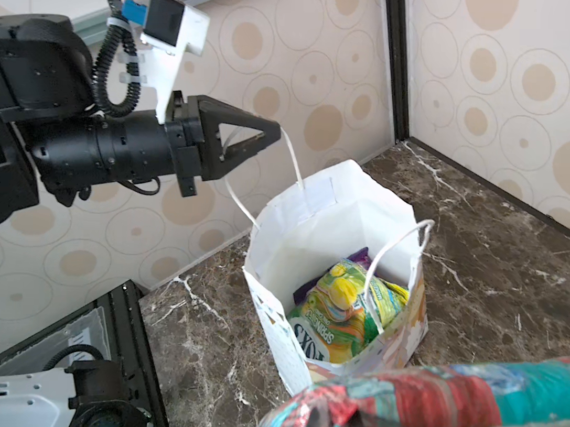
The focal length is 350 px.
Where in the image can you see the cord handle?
(293,159)

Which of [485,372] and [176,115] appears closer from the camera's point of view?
[485,372]

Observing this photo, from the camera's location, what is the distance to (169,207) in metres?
0.755

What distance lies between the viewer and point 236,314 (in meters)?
0.654

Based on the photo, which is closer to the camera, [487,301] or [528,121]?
[487,301]

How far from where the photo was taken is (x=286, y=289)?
469mm

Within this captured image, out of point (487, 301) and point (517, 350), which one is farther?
point (487, 301)

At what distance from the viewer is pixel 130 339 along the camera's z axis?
0.685 metres

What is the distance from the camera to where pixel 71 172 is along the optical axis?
32.4 cm

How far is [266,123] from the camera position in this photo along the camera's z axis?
1.172ft

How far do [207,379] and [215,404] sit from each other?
43 mm

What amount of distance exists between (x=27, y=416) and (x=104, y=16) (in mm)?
477

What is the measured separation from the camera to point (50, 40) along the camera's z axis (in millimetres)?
269

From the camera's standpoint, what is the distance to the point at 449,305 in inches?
21.26

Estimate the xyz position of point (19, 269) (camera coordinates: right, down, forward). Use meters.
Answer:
(-0.458, 0.094, 0.693)

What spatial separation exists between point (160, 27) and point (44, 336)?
68.6 centimetres

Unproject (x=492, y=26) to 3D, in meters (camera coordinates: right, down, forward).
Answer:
(0.358, -0.300, 0.565)

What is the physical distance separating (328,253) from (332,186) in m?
0.103
